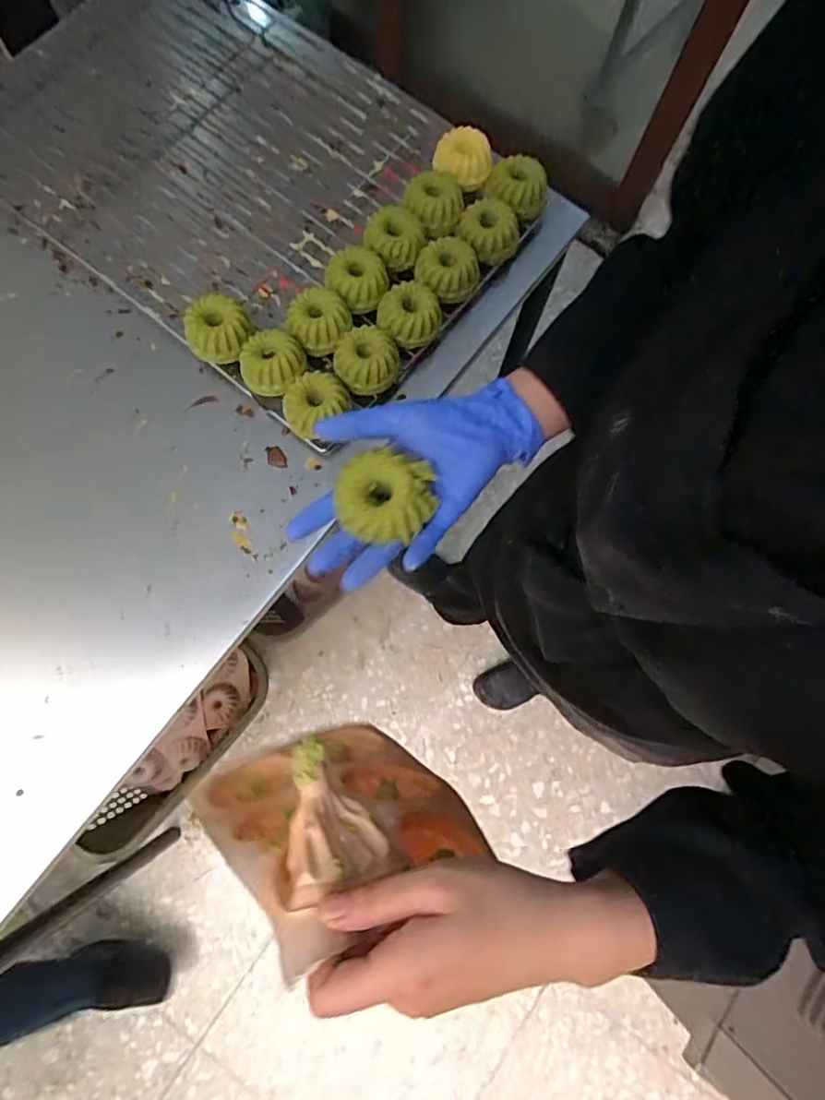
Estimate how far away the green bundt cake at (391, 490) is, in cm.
38.8
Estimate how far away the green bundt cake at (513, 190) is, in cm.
65.7
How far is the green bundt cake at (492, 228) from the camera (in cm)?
64.5
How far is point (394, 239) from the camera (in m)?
0.62
